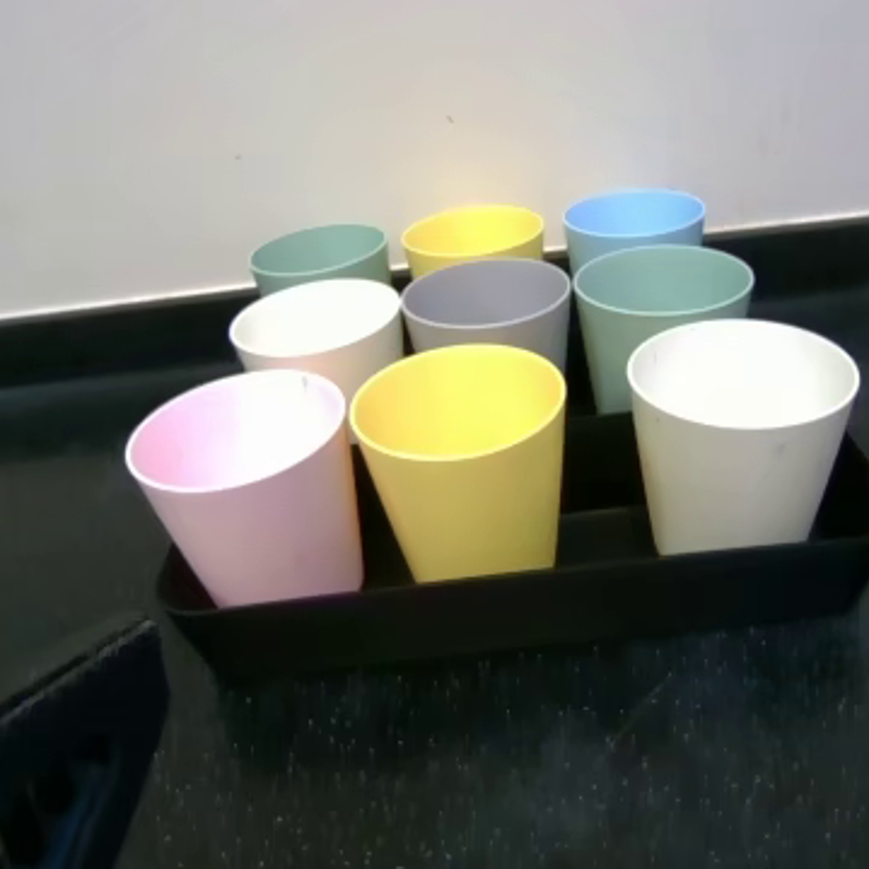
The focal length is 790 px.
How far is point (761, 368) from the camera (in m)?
0.292
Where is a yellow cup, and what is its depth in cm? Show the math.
Pixel: (459, 409)
Edges: (451, 346), (478, 574)
Size in pixels = sqrt((478 - 451)**2 + (574 - 346)**2) = 230 px
Physical size ~ 8.6 cm
Distance = focal length * physical size / size in pixels = 790 * 8.6 / 230 = 29.5 cm
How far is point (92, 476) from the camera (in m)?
0.416
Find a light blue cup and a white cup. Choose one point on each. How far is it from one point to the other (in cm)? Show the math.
Light blue cup: pixel (626, 218), depth ~ 42.2 cm
White cup: pixel (744, 385), depth ~ 29.6 cm
Offset across the image ~ 10.1 cm
Depth offset = 42.2 - 29.6 = 12.6 cm
Total distance = sqrt(offset across the image**2 + depth offset**2) = sqrt(10.1**2 + 12.6**2) = 16.1 cm
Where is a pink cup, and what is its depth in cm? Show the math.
Pixel: (235, 450)
Edges: (229, 377), (255, 603)
Size in pixels = sqrt((255 - 229)**2 + (603 - 377)**2) = 227 px
Physical size ~ 8.2 cm
Distance = focal length * physical size / size in pixels = 790 * 8.2 / 227 = 28.5 cm
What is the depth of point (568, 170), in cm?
46.1
